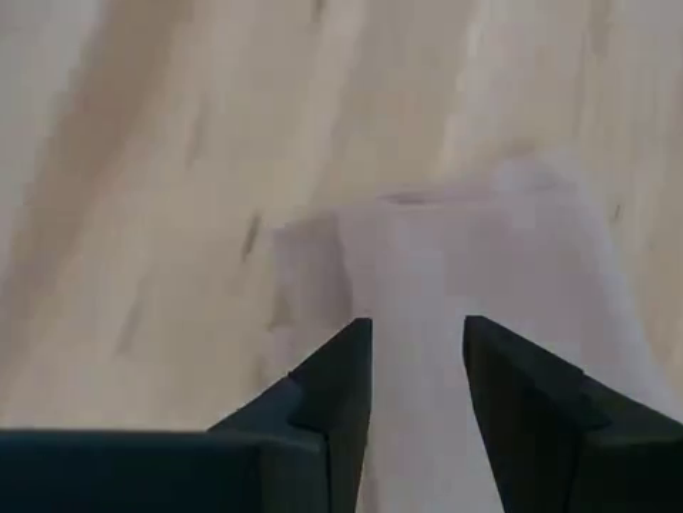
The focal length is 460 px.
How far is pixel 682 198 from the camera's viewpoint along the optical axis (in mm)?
172

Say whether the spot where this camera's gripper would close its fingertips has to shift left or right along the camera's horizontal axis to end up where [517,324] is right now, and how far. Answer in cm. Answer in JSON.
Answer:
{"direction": "right", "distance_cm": 4.5}

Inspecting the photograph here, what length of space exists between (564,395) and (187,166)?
0.14 meters

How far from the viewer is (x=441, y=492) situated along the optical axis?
156 millimetres

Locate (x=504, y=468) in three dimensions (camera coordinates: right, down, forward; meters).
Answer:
(0.030, 0.039, 0.081)

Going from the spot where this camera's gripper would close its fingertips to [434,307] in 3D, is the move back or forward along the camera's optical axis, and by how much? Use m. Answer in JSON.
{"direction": "forward", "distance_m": 0.054}

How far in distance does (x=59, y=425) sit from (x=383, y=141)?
0.14m

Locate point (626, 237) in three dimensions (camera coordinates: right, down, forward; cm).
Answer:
(11.1, -0.8, 16.9)

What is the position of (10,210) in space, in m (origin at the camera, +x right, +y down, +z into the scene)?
(-0.110, -0.015, 0.162)

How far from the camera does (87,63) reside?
0.553 feet

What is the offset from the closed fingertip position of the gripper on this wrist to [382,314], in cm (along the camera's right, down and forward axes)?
(-0.5, 0.0, 5.3)

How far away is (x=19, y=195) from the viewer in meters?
0.16

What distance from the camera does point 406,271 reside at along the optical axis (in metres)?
0.16

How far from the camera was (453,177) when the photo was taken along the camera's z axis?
0.556ft

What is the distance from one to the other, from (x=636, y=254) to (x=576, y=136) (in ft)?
0.17

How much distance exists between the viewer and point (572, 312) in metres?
0.17

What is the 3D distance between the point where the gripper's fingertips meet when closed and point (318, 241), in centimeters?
6.8

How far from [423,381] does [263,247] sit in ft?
0.24

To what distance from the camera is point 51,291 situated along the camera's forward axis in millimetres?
159

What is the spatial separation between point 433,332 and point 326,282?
1.63 inches

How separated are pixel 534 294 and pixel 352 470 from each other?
11.5 cm

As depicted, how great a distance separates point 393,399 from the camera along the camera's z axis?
15.9 centimetres
